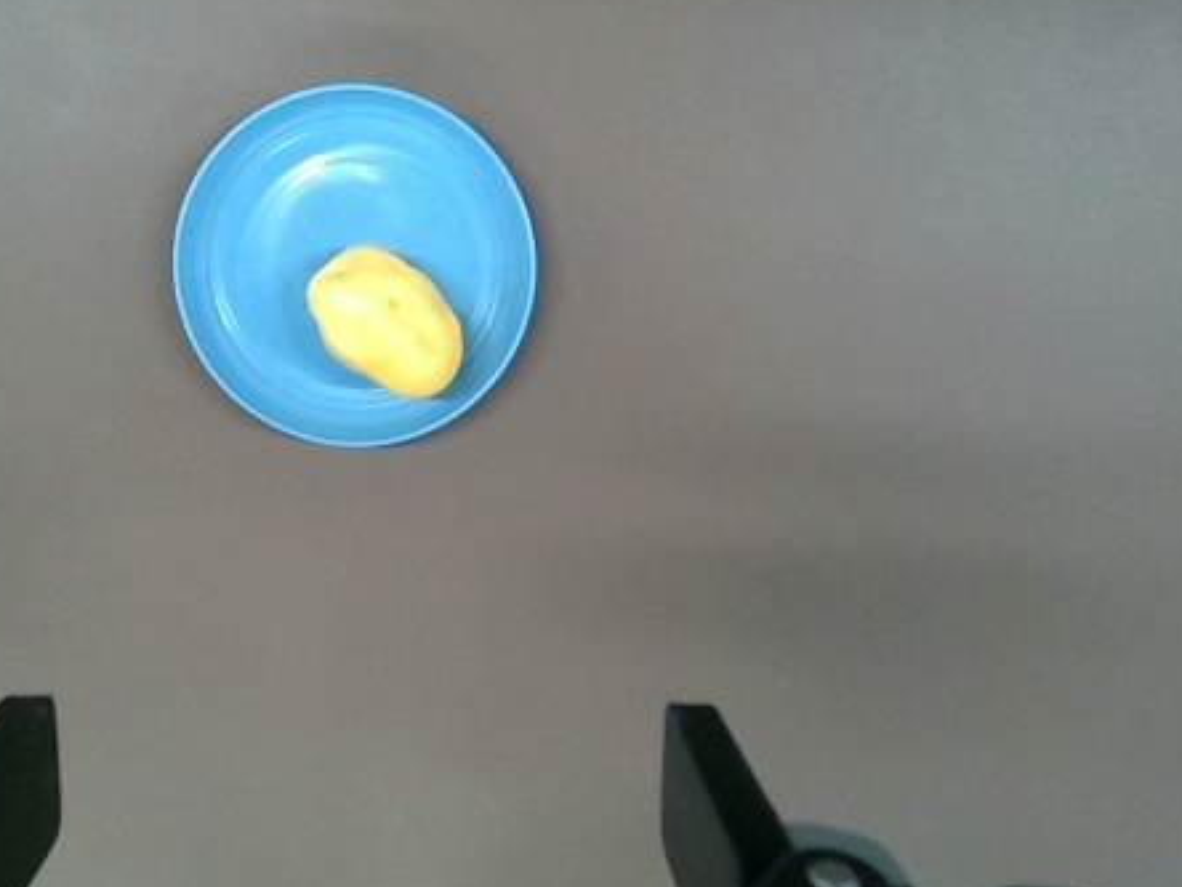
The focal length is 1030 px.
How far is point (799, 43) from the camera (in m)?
0.569
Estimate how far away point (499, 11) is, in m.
0.568
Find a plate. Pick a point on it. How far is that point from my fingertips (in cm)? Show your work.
Where the fingertips would meet: pixel (370, 725), depth ≈ 16.4 cm
Plate: pixel (339, 166), depth ≈ 57.6 cm
Forward = object depth - fingertip depth = 57.6 - 16.4 = 41.2 cm
Right of the fingertips ≈ -4.4 cm
Down from the fingertips ≈ -16.2 cm
Straight-line distance = √(forward² + right² + down²) = √(41.2² + (-4.4)² + (-16.2)²) = 44.5 cm
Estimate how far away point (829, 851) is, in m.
0.109
